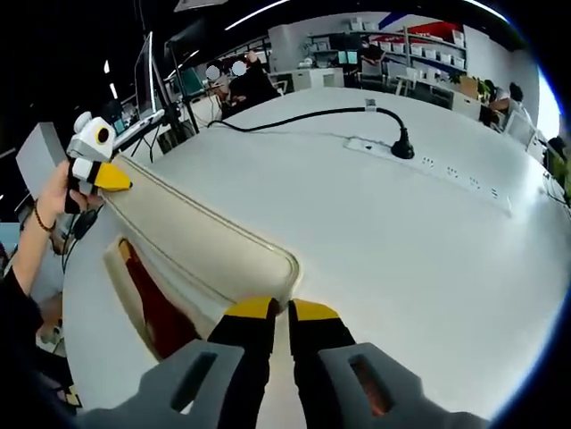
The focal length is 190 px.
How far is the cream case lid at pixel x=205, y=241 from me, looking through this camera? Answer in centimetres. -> 13.9 cm
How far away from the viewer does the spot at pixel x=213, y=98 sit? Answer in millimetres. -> 1538 mm
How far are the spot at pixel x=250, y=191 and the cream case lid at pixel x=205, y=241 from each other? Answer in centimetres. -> 10.1 cm
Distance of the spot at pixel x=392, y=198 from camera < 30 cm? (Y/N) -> Y
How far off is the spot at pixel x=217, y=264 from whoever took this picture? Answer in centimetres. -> 13.4 cm
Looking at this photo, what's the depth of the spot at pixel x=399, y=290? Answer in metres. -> 0.111 m
